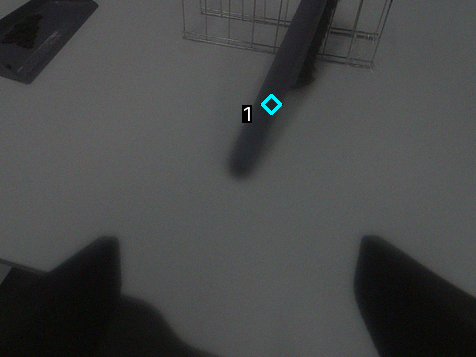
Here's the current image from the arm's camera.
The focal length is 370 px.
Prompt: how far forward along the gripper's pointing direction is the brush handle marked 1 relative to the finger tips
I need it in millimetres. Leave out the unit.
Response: 314

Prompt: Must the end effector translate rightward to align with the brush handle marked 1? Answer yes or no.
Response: yes

